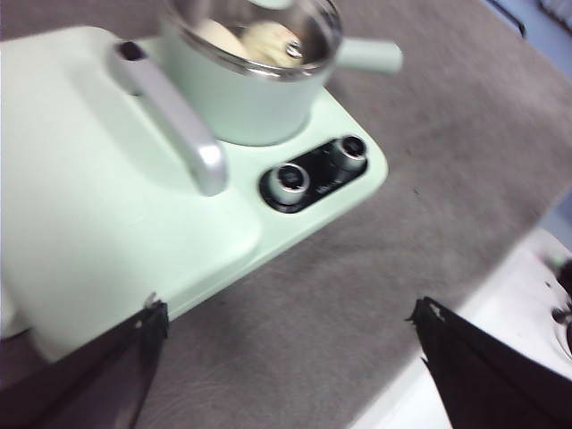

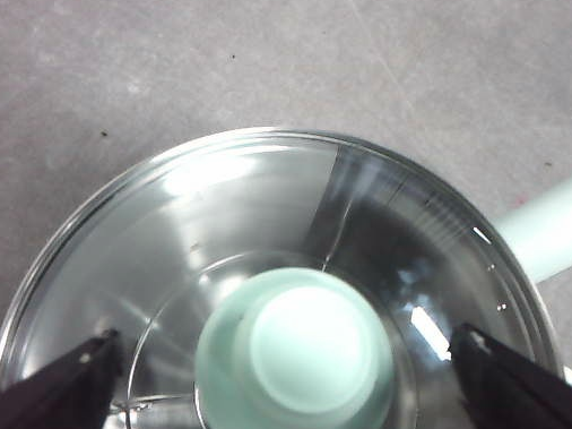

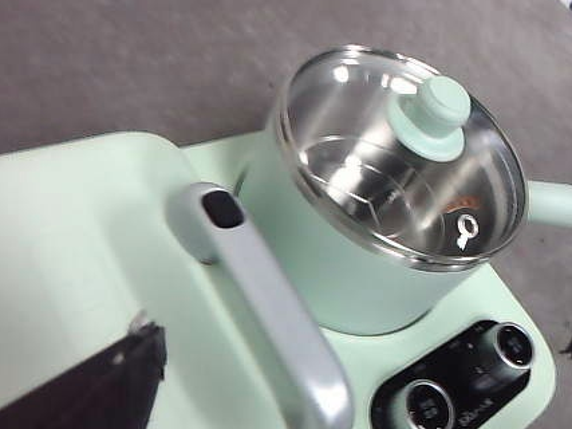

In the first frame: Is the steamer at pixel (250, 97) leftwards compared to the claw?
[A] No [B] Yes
B
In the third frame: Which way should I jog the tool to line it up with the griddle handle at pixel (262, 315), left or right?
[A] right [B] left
B
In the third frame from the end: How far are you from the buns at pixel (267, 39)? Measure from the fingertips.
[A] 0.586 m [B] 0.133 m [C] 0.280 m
C
